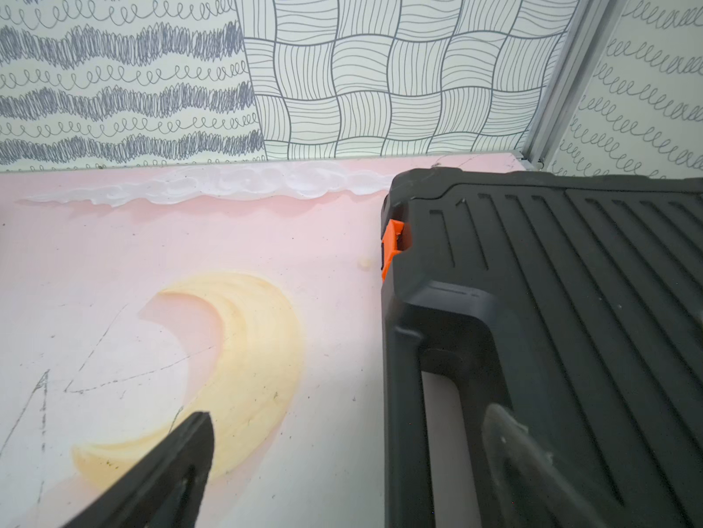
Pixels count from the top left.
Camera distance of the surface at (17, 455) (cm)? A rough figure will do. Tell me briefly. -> Measured from the camera, the surface at (17, 455) is 17 centimetres away.
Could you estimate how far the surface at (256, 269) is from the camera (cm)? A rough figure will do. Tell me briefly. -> The estimated depth of the surface at (256, 269) from the camera is 26 centimetres.
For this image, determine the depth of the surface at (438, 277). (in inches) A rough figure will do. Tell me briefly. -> Measured from the camera, the surface at (438, 277) is 6 inches away.
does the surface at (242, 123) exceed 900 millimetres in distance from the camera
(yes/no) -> No
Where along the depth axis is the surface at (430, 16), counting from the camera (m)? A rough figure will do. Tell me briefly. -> The surface at (430, 16) sits 0.33 metres from the camera.
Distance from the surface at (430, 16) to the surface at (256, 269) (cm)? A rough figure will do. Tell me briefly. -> The surface at (256, 269) and the surface at (430, 16) are 33 centimetres apart.
